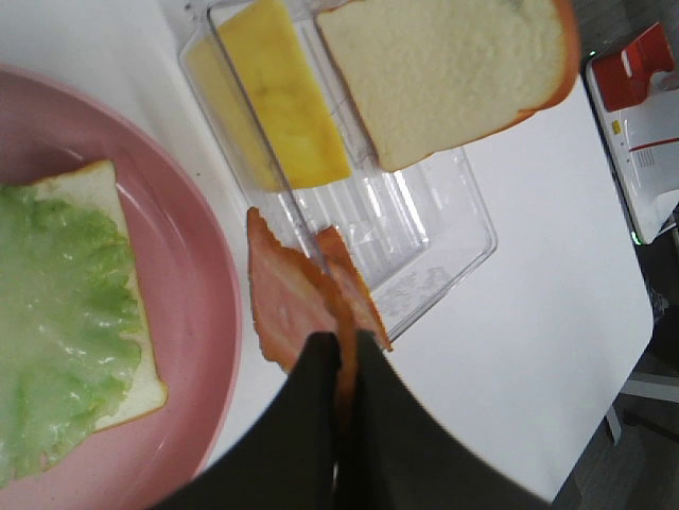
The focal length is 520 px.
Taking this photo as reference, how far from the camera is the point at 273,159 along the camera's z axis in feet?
0.79

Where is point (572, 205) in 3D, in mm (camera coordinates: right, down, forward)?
(224, -25, 503)

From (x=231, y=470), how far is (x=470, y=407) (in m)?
0.35

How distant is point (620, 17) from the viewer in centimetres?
229.6

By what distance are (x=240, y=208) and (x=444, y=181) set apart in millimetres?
156

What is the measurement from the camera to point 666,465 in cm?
199.5

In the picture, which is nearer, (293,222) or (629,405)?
(293,222)

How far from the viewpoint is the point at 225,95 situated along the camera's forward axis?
0.25 m

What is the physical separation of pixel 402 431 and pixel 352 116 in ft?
0.92

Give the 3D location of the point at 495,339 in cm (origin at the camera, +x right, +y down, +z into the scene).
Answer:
(12.5, 8.5, 41.5)

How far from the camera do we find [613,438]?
70.43 inches

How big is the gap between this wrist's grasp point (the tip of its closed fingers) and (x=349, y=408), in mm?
28

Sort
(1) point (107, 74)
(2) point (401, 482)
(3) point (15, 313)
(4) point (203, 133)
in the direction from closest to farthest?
(2) point (401, 482)
(3) point (15, 313)
(1) point (107, 74)
(4) point (203, 133)

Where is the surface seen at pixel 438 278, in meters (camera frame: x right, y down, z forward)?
(0.062, 0.029, 0.320)

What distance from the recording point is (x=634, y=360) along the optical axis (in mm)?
554

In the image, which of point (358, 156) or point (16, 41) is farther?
point (358, 156)

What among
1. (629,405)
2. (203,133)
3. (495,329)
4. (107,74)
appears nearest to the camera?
(107,74)

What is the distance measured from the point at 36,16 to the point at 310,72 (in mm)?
128

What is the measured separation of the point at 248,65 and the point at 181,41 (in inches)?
2.65

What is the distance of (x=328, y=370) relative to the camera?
98 mm

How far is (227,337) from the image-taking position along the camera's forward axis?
0.24 m

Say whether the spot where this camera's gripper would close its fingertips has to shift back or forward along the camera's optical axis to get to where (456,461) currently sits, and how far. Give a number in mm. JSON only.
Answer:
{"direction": "back", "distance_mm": 51}

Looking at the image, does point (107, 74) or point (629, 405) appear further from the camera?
point (629, 405)

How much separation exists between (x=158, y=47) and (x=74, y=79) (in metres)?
0.05

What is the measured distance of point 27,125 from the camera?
8.54 inches

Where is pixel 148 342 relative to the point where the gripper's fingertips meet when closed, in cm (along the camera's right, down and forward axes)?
(-8.0, 1.5, 10.1)

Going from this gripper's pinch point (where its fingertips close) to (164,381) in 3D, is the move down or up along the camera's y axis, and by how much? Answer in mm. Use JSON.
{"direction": "down", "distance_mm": 37}
